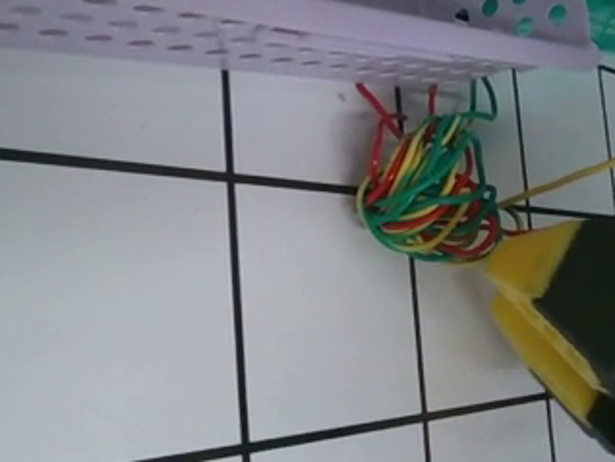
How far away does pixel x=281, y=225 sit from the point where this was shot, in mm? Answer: Looks like 303mm.
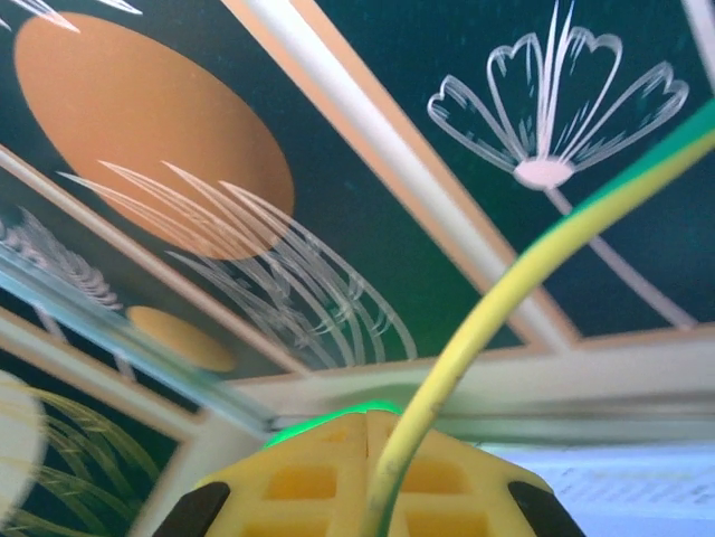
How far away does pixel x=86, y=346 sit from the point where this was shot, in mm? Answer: Looks like 672mm.
